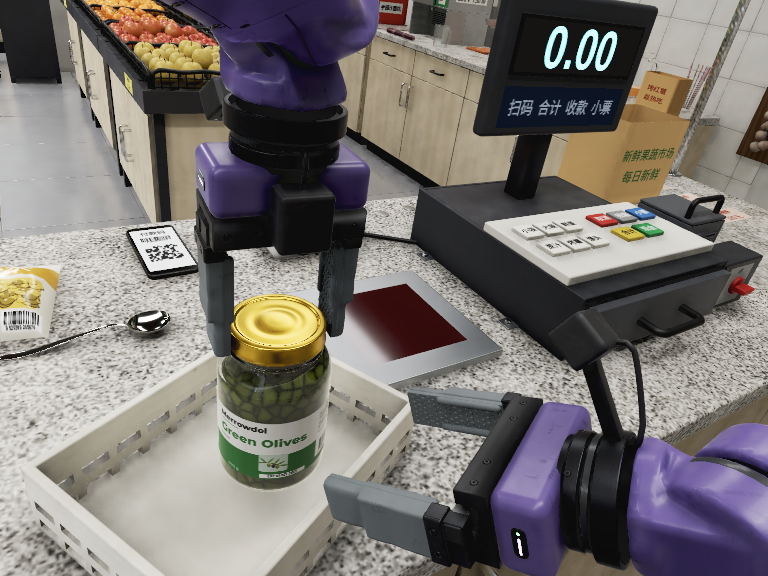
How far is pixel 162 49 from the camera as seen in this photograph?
2321 mm

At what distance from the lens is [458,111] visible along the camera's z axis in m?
3.189

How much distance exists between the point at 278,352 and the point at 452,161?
10.165 ft

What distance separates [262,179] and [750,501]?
274mm

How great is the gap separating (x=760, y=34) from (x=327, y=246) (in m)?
2.915

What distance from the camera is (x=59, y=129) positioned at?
3681mm

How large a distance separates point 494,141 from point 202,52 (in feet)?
5.164

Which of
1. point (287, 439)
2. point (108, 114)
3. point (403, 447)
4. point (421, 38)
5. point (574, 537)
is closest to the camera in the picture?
point (574, 537)

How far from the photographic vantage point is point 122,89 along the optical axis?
8.132 feet

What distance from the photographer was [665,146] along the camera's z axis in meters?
1.274

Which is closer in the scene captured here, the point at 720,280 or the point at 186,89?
the point at 720,280

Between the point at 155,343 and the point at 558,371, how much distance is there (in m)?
0.505

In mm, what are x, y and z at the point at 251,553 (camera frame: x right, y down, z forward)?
(-106, 213, 439)

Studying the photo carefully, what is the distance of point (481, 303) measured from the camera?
32.81 inches

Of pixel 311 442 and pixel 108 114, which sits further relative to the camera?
pixel 108 114

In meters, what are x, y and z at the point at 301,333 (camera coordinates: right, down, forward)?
(-0.057, 0.031, 0.378)

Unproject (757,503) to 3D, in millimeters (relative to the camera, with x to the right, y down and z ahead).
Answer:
(155, 89, 227)

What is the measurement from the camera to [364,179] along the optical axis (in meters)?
0.329

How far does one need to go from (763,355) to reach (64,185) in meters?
3.199

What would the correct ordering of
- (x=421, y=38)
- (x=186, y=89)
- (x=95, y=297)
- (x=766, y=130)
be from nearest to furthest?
(x=95, y=297) → (x=186, y=89) → (x=766, y=130) → (x=421, y=38)

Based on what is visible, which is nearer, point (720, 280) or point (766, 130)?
point (720, 280)

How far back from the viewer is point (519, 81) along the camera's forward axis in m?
0.789

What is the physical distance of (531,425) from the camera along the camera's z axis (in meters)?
0.326
